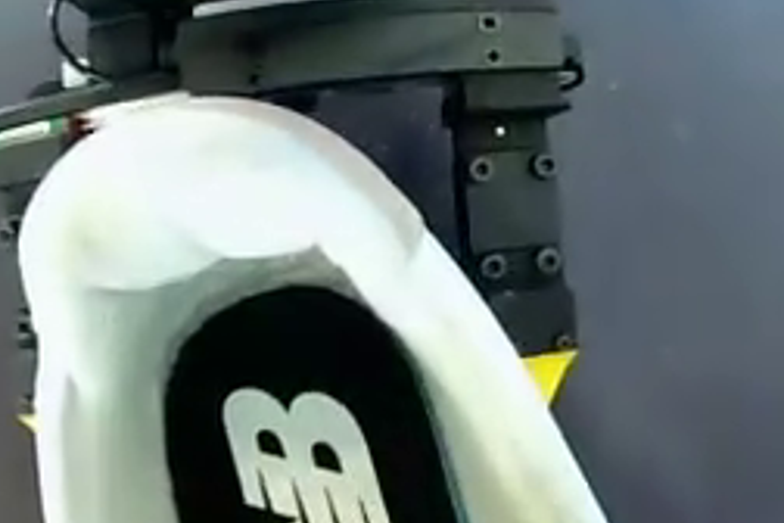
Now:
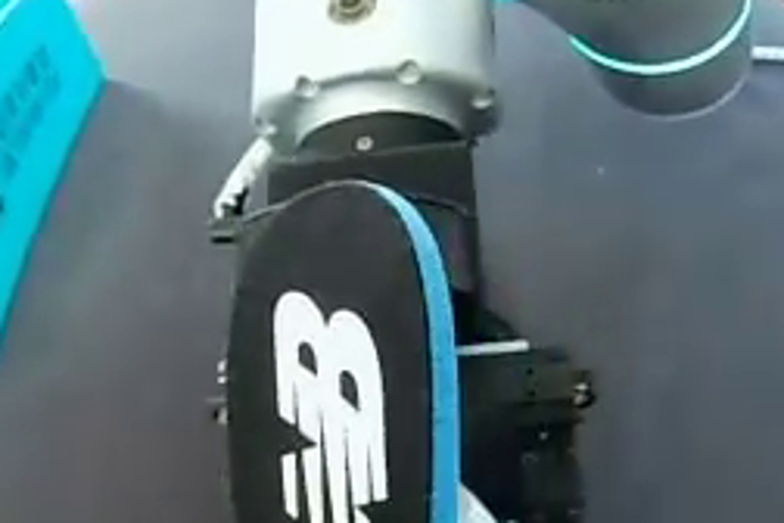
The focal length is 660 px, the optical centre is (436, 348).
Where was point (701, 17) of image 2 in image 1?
out of view
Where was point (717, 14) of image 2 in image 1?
out of view
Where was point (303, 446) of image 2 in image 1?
moved
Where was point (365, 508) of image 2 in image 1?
moved
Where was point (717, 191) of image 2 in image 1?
out of view
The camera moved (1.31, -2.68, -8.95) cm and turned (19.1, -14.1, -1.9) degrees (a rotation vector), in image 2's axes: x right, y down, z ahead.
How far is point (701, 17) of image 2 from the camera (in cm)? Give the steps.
Match in image 1: out of view, so can't triangulate
Depth by eye: about 23.3 cm
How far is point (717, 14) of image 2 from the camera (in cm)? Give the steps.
Match in image 1: out of view, so can't triangulate
Depth by eye: about 23.3 cm
